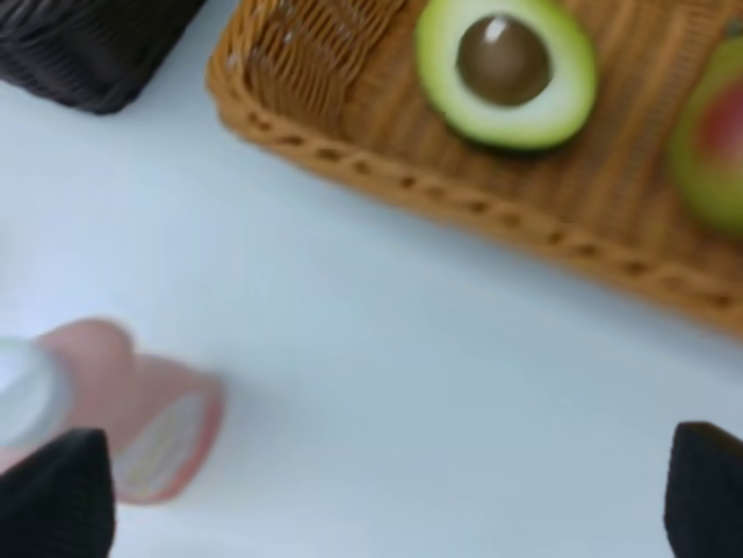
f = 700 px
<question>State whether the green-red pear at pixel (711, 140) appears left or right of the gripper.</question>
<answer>The side of the gripper that the green-red pear at pixel (711, 140) is on is the right.</answer>
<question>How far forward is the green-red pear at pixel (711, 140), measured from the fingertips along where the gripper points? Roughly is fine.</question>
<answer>In the gripper's forward direction, the gap from the tips to the green-red pear at pixel (711, 140) measures 0.14 metres.</answer>
